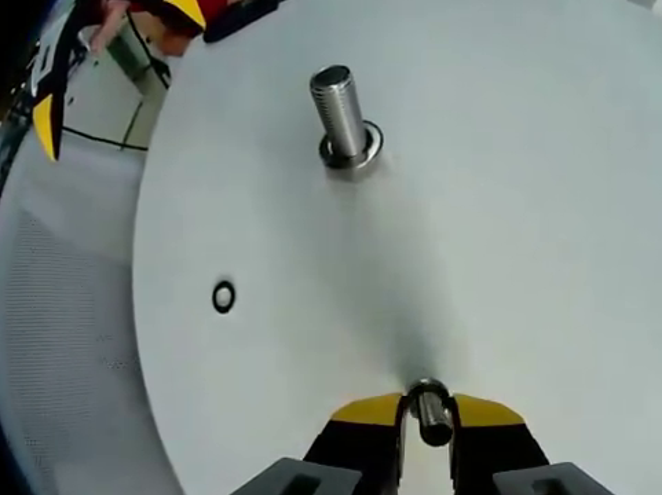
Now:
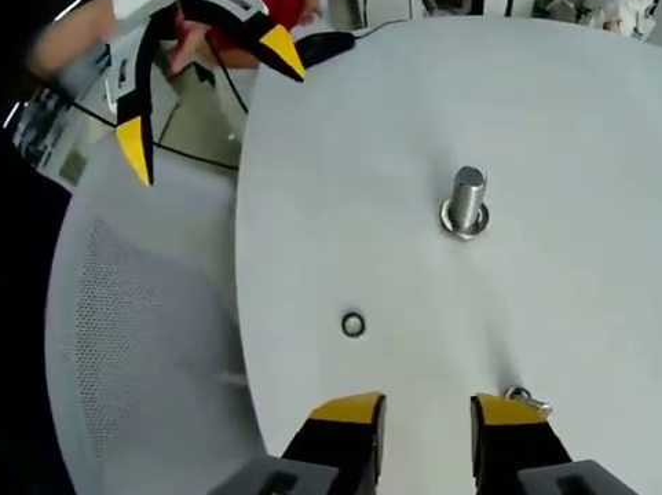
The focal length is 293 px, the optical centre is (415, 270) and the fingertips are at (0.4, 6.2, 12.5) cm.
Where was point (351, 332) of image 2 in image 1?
[222, 307]
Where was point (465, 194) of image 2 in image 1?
[333, 102]
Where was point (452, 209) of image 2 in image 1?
[333, 136]
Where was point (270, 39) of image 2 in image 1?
out of view
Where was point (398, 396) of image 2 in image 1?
[278, 382]
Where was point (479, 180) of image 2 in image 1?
[341, 77]
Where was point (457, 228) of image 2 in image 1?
[340, 159]
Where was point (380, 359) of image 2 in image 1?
[251, 338]
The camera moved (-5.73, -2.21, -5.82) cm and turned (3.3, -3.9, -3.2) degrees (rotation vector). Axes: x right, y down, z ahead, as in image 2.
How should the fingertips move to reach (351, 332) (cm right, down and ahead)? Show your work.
Match in image 1: (222, 307)
Lens distortion: too large to triangulate
Depth ≈ 20.7 cm
Right of the camera ≈ -4.7 cm
Down from the camera ≈ 4.6 cm
From the fingertips = (right, down, depth) − fingertips = (-4.7, 4.6, 20.7) − (0.4, 6.2, 12.5) = (-5.1, -1.6, 8.2) cm
If I closed now, would that point be between the fingertips? no
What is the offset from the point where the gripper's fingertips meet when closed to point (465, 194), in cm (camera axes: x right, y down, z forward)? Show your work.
Match in image 1: (333, 102)
Lens distortion: too large to triangulate
Depth ≈ 17.0 cm
Right of the camera ≈ 3.0 cm
Down from the camera ≈ -4.6 cm
From the fingertips = (right, down, depth) − fingertips = (3.0, -4.6, 17.0) − (0.4, 6.2, 12.5) = (2.6, -10.8, 4.5) cm
If I closed now, would that point be between the fingertips? no
